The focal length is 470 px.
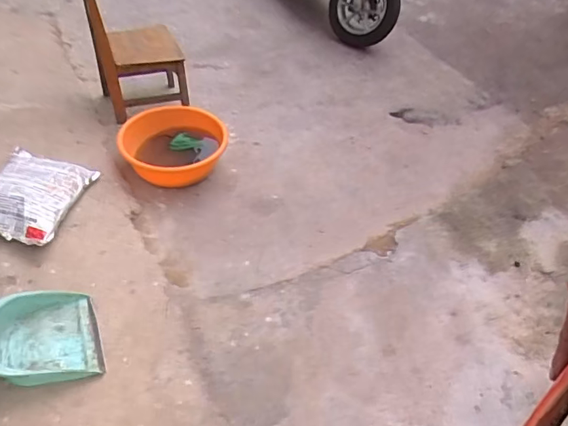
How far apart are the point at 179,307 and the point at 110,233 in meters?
0.374

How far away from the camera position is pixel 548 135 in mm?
2436

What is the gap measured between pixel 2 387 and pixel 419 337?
111.5cm

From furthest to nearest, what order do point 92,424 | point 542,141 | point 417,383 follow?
point 542,141 > point 417,383 > point 92,424

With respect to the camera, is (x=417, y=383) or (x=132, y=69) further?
(x=132, y=69)

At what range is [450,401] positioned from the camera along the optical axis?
4.091ft

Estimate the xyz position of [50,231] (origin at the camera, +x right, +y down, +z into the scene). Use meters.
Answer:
(-0.752, 0.060, 1.546)

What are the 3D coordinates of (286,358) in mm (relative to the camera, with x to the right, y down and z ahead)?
(8, 416, 1351)

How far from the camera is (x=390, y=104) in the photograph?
281.3 cm

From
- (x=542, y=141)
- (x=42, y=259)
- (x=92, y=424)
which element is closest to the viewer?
(x=92, y=424)

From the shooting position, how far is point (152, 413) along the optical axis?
1.178 metres

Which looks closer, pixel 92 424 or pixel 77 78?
pixel 92 424

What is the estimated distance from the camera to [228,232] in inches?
69.87

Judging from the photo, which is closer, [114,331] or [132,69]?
[114,331]

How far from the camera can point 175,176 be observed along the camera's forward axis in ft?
6.227

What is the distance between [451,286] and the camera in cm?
155.6

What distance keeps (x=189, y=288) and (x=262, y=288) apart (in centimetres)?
23.5

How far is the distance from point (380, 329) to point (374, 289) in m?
0.165

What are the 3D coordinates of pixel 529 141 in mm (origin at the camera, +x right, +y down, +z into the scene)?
(1259, -368, 2378)

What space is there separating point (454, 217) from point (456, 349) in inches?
25.58

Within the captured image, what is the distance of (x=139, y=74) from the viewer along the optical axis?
2.469 metres

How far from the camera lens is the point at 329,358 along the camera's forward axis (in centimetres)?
136.3

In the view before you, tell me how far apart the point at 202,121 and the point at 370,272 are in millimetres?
1131
